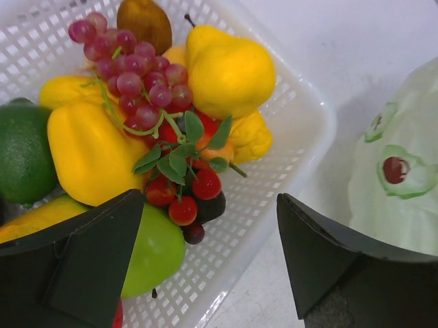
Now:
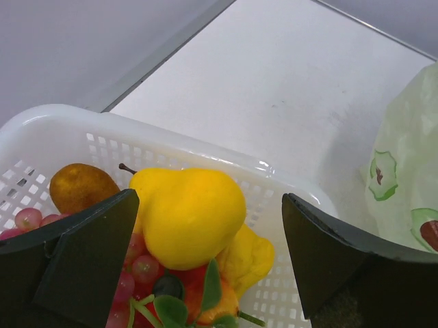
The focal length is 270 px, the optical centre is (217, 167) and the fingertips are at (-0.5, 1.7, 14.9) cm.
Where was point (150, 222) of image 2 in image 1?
[198, 63]
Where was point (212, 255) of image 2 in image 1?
[231, 112]
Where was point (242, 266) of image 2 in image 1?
[246, 138]
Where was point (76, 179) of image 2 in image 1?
[145, 8]
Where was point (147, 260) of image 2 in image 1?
[186, 90]
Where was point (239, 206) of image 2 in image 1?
[269, 85]
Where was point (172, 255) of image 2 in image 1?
[202, 98]
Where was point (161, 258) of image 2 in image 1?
[194, 96]
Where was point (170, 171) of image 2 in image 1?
[226, 35]
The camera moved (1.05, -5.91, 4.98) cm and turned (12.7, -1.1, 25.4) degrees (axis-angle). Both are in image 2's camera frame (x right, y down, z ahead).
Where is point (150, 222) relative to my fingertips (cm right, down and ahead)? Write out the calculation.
Match in image 1: (198, 63)
Lens distortion: small
Without the rotation = (198, 63) rotated by (-12.7, 1.1, -25.4) degrees = (176, 141)
Disparity in y = 141 − 222 = -81 px
Pixels from centre = 141 − 167 = -26 px
Depth = (focal length × move down − pixels from centre × move ahead) / disparity = (270 × (-5.91) − (-26) × 4.98) / (-81) = (-1595.7 − (-129.48)) / (-81) = -1466.22 / (-81) = 18.1 cm
Right of the camera = (x − centre x) × depth / focal length = (150 − 217) × 18.1 / 270 = -4.5 cm
Down from the camera = (y − centre y) × depth / focal length = (222 − 167) × 18.1 / 270 = 3.7 cm
Offset = (right, down, depth) − fingertips = (-4.5, 3.7, 18.1) − (-0.5, 1.7, 14.9) = (-4.0, 2.0, 3.2) cm
Between the fingers? no
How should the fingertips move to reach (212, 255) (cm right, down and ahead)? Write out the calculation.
Match in image 1: (231, 112)
Lens distortion: small
Without the rotation = (231, 112) rotated by (-12.7, 1.1, -25.4) degrees = (224, 169)
Disparity in y = 169 − 255 = -86 px
Pixels from centre = 169 − 167 = 2 px
Depth = (focal length × move down − pixels from centre × move ahead) / disparity = (270 × (-5.91) − 2 × 4.98) / (-86) = (-1595.7 − 9.96) / (-86) = -1605.66 / (-86) = 18.7 cm
Right of the camera = (x − centre x) × depth / focal length = (212 − 217) × 18.7 / 270 = -0.3 cm
Down from the camera = (y − centre y) × depth / focal length = (255 − 167) × 18.7 / 270 = 6.1 cm
Offset = (right, down, depth) − fingertips = (-0.3, 6.1, 18.7) − (-0.5, 1.7, 14.9) = (0.2, 4.4, 3.8) cm
Between the fingers? no
